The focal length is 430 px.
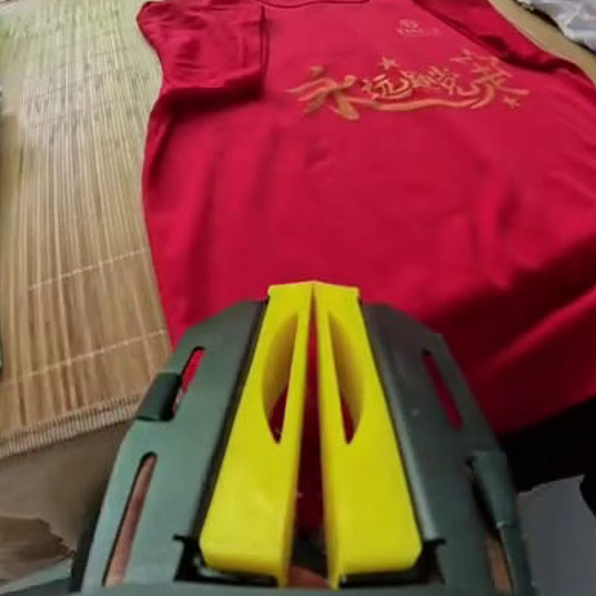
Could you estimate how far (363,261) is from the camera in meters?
0.302

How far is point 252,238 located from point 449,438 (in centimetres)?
24.6

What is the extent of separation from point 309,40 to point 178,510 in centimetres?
52.9

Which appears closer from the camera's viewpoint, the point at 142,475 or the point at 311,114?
the point at 142,475

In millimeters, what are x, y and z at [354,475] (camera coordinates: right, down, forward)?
(10, 31, 73)

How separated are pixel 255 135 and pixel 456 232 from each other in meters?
0.191

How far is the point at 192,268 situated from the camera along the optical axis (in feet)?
0.932

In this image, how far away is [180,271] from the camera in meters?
0.280

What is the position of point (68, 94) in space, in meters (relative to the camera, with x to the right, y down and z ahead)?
(-0.248, -0.219, 0.401)

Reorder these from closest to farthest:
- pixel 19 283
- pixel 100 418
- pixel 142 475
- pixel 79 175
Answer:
pixel 142 475 → pixel 100 418 → pixel 19 283 → pixel 79 175

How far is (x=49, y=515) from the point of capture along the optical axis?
24.9 centimetres

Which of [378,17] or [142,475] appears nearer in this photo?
[142,475]

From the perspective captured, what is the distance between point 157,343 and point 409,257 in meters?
0.183

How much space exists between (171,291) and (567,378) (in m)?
0.310

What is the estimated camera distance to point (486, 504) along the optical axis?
0.068 m

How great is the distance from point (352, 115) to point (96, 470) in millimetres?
367

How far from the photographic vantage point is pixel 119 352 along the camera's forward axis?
0.257 metres

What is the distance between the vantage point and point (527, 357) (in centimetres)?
30.4

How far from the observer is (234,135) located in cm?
36.6

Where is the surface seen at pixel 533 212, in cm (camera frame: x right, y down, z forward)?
(19.9, -7.2, 33.1)

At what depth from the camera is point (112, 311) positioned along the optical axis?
272 mm

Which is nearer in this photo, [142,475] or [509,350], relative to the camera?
[142,475]

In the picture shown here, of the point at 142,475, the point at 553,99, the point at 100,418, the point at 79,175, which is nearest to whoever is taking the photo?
the point at 142,475
